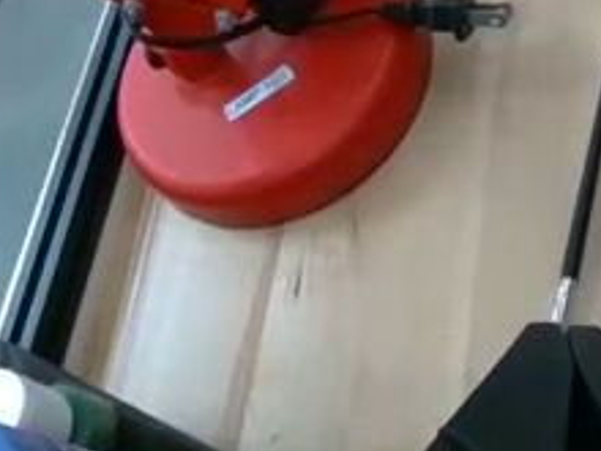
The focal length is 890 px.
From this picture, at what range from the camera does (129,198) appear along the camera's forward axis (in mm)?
435

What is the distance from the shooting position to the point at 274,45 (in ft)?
1.297

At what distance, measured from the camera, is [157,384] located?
38.2 cm

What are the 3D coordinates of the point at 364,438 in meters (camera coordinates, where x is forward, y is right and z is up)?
(0.327, 0.024, -0.078)

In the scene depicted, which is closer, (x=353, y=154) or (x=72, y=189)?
(x=353, y=154)

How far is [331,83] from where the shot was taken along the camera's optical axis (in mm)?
373

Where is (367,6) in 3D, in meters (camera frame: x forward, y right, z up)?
(0.375, 0.029, 0.092)

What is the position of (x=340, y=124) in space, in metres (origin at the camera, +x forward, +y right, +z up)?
(0.363, 0.017, 0.041)

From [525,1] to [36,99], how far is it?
1.641 metres

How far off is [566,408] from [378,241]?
0.280 metres

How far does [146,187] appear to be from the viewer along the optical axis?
43.4cm

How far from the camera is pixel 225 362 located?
37.1 centimetres

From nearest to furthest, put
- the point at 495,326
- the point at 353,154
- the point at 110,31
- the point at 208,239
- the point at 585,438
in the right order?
the point at 585,438
the point at 495,326
the point at 353,154
the point at 208,239
the point at 110,31

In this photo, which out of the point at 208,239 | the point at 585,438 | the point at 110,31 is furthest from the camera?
the point at 110,31

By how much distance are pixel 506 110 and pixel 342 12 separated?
0.274 feet

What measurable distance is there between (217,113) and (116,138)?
74 millimetres

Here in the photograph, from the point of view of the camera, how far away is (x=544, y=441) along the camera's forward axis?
0.238 ft

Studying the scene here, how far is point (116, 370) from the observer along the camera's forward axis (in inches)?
15.53

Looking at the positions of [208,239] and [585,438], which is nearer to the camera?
[585,438]

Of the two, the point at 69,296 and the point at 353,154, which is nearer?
the point at 353,154

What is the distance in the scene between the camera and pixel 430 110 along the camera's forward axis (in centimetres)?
37.7

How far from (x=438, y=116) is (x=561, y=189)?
0.068 meters

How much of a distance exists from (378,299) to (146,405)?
0.349 feet
